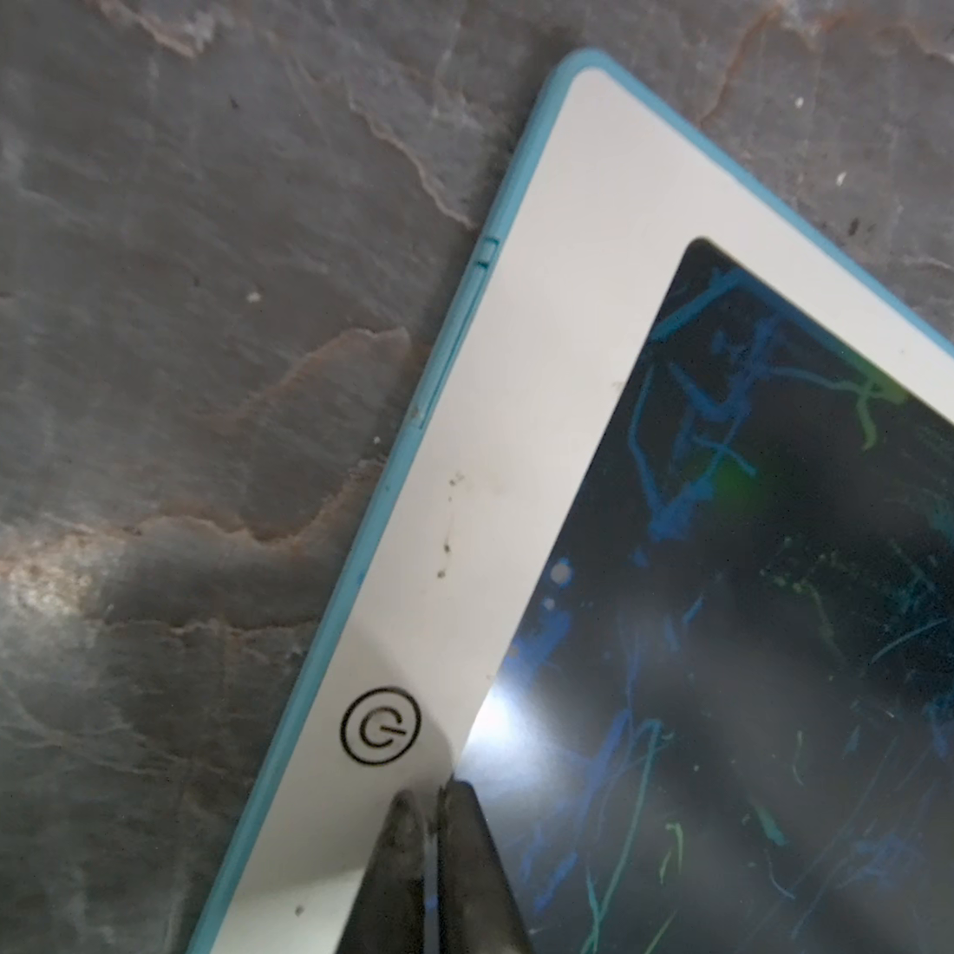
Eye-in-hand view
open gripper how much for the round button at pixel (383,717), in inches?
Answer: around 0.5 in
